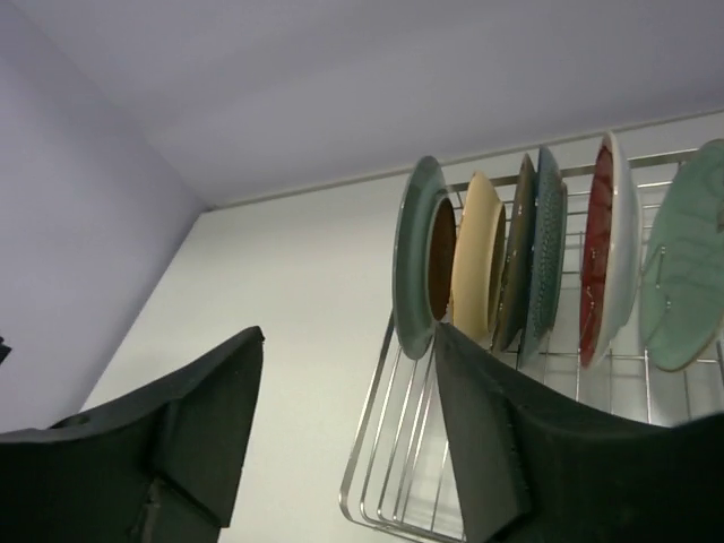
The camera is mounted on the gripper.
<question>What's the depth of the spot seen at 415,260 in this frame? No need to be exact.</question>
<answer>About 40 centimetres</answer>
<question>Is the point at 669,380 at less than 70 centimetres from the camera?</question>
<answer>Yep</answer>
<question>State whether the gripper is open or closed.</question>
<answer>The gripper is open.</answer>
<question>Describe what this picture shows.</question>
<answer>A dark two-fingered gripper is seen over a white surface, near a metal wire rack holding several upright plates and dishes in green, cream, red and white.</answer>
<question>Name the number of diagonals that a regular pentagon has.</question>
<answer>A regular pentagon has five diagonals.</answer>
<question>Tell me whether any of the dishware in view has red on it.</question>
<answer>Yes, one piece does.</answer>
